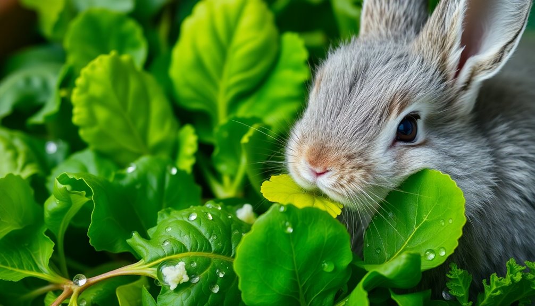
Q: need width of the leafy green @ <122, 110>
Answer in cm.
A: That'd be about 6.2 cm.
Q: Of the leafy green @ <122, 110> and the yellow-green leaf @ <297, 195>, which sits deeper in the scene?
A: The leafy green is deeper.
